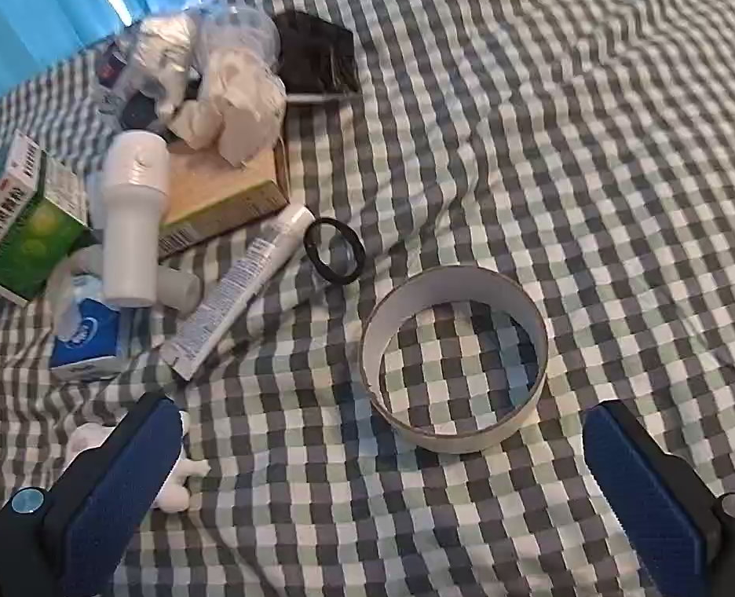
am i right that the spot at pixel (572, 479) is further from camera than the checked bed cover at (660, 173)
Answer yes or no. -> No
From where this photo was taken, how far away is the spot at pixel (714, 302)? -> 0.218 m
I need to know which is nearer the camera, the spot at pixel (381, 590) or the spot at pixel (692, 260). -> The spot at pixel (381, 590)
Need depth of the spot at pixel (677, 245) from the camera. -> 0.239 m
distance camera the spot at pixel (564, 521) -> 0.185 m
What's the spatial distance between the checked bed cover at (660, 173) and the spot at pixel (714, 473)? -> 0.189 m
